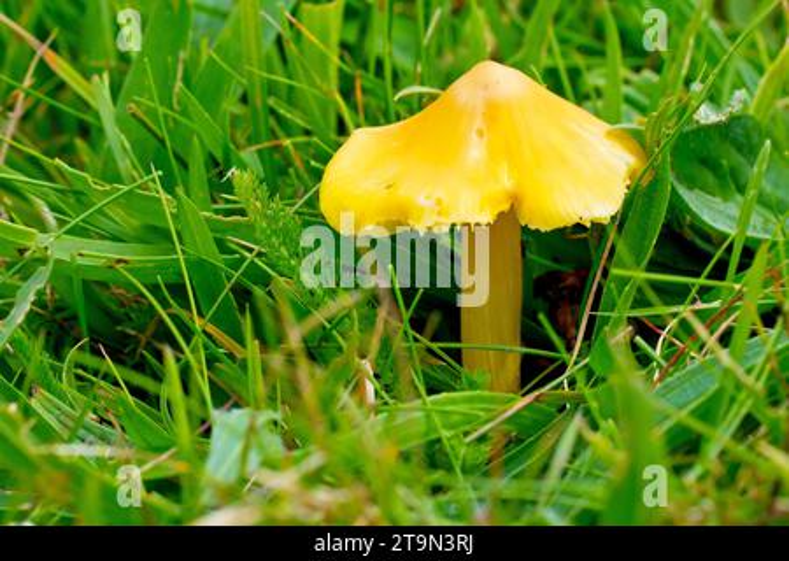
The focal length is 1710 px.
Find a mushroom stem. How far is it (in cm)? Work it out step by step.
Pixel: (497, 307)
Edges: (493, 390), (502, 214)
Size in pixels = √((502 − 493)² + (390 − 214)²) = 176 px
Actual size ≈ 2.6 cm
Distance = focal length × actual size / size in pixels = 1710 × 2.6 / 176 = 25.3 cm
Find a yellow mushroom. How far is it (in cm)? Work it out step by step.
Pixel: (484, 184)
Edges: (323, 202), (642, 163)
Size in pixels = √((642 − 323)² + (202 − 163)²) = 321 px
Actual size ≈ 4.4 cm
Distance = focal length × actual size / size in pixels = 1710 × 4.4 / 321 = 23.4 cm
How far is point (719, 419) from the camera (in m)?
0.214
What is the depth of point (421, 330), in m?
0.267
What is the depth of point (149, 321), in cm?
26.4
